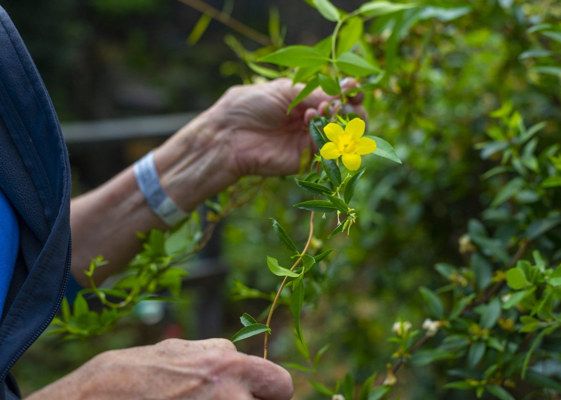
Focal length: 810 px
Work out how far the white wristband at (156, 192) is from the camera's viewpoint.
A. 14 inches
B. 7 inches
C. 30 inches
C.
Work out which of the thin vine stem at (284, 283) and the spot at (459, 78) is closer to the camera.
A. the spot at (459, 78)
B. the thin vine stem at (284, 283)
B.
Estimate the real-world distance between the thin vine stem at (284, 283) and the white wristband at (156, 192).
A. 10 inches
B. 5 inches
A.
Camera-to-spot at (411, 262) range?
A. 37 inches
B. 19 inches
A.
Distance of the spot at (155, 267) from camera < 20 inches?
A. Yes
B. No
B.
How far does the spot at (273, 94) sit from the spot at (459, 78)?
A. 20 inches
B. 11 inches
B.
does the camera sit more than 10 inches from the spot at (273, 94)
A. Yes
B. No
A.
